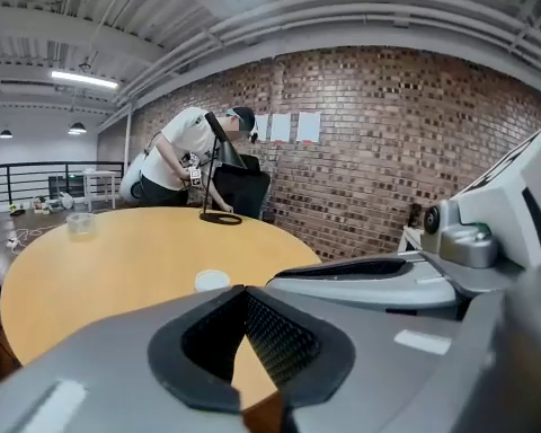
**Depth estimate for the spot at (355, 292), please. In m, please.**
0.08 metres

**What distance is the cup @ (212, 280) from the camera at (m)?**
0.26 metres

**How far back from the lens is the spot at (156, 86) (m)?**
2.63 metres

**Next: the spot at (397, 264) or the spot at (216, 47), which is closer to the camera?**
the spot at (397, 264)

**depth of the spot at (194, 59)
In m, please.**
1.79 metres

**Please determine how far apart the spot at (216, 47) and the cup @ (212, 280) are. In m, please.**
2.73 metres

